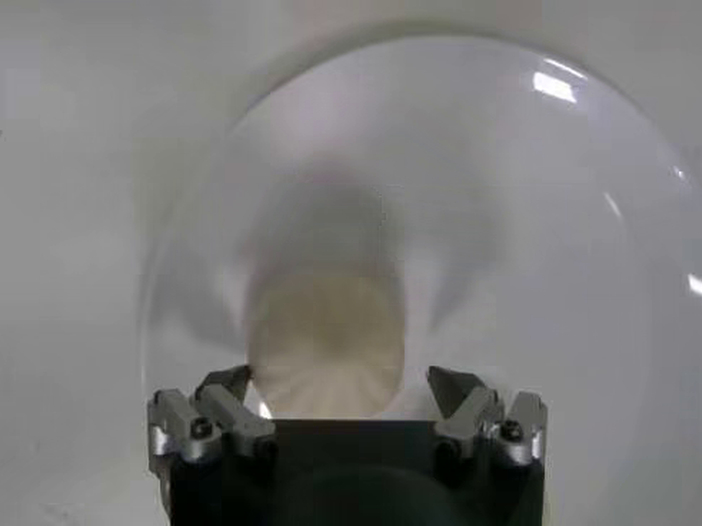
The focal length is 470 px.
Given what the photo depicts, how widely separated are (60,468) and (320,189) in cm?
19.5

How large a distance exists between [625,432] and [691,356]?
0.055 m

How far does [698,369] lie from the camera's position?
10.62 inches

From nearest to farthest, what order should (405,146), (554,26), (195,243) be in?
(195,243) < (405,146) < (554,26)

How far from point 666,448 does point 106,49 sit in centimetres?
37.4

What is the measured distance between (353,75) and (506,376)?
182 millimetres

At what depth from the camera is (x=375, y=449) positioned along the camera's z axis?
0.491 ft

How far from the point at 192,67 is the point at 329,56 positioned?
0.074 m

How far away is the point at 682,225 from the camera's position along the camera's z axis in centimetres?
26.2

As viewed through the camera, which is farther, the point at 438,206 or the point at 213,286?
the point at 438,206

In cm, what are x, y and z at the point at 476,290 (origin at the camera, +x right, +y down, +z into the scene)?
(6.9, 1.5, 26.4)

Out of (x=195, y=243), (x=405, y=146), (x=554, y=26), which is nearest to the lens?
(x=195, y=243)

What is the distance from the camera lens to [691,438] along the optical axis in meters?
0.271

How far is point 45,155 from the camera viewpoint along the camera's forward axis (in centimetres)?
22.8

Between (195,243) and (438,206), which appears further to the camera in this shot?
(438,206)

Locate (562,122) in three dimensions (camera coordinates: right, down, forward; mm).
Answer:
(111, -74, 254)

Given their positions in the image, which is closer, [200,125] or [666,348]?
[200,125]

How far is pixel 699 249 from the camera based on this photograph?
26.4 centimetres

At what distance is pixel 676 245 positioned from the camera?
26.5 cm

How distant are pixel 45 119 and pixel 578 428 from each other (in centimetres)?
33.4

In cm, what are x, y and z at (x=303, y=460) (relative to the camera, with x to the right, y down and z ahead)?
(-1.5, 6.1, 14.2)

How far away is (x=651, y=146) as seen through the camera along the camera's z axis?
254mm

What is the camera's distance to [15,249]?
22.5 cm
